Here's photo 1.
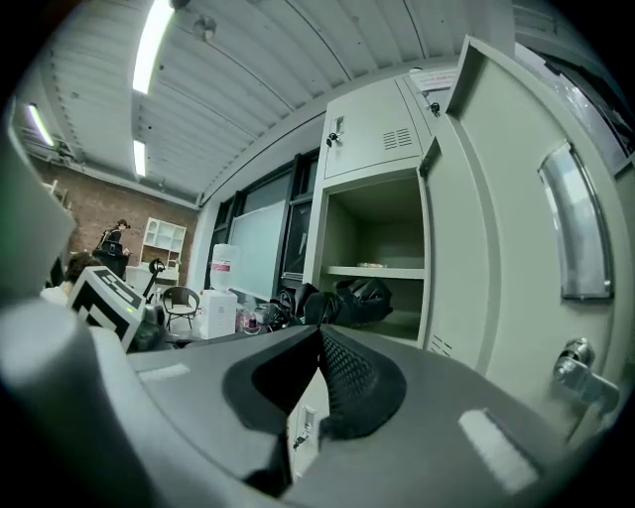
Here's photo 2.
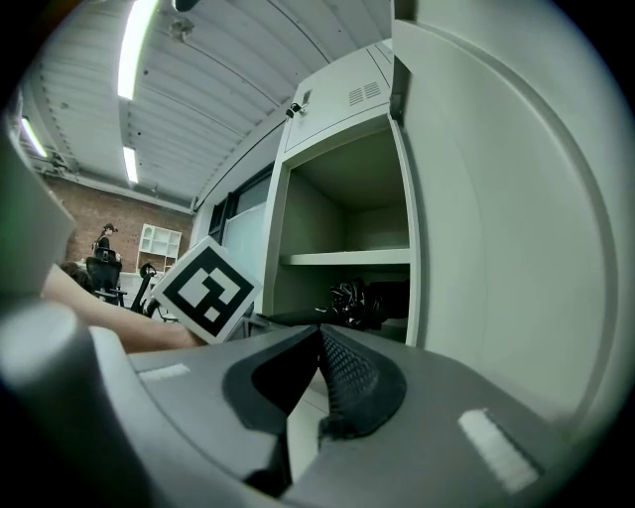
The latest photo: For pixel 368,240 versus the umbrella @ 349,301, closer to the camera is the umbrella @ 349,301.
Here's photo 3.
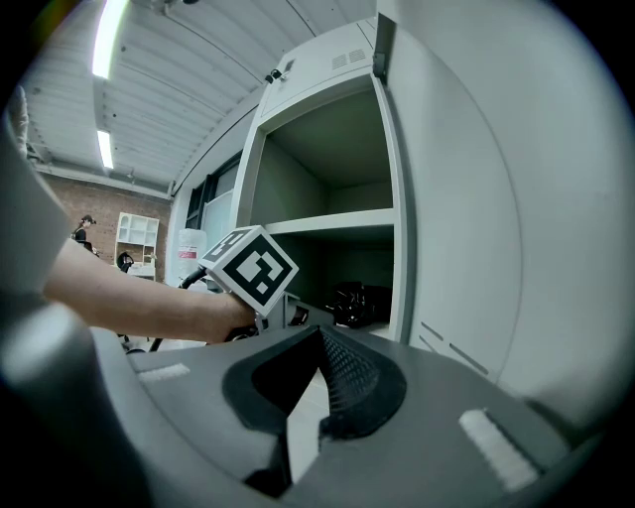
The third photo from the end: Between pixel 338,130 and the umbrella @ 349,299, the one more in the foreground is the umbrella @ 349,299.
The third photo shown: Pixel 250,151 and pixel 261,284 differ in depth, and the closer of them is pixel 261,284.
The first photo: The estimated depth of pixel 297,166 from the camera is 158.7 cm.
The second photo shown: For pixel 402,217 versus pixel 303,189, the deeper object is pixel 402,217.
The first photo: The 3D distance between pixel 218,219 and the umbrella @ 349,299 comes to 379.0 cm.
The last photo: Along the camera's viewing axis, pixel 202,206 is 213.8 cm out.
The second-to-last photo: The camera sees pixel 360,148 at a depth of 24.6 cm.
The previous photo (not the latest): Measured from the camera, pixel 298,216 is 35.2 cm away.
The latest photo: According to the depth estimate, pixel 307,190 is 43.8 cm from the camera.
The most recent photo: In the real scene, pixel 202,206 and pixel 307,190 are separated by 266.2 cm, point to point.
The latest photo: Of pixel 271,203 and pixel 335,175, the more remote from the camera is pixel 335,175.
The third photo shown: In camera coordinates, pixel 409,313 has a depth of 10.7 cm.
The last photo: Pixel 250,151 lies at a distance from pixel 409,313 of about 34.7 cm.
